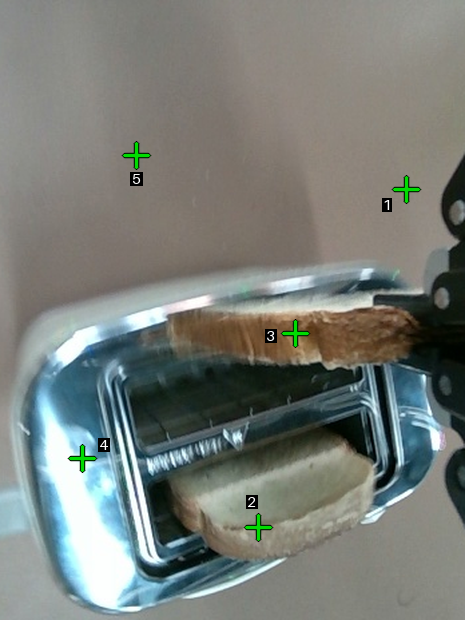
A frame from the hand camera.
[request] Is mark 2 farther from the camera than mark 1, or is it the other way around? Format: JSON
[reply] {"estimate": "mark 1"}
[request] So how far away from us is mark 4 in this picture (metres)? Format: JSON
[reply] {"estimate_m": 0.245}
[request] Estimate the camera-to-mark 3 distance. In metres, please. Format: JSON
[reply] {"estimate_m": 0.151}
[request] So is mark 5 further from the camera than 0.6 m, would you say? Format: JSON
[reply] {"estimate": false}
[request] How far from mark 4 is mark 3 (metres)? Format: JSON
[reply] {"estimate_m": 0.145}
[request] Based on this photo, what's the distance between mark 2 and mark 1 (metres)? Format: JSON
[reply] {"estimate_m": 0.411}
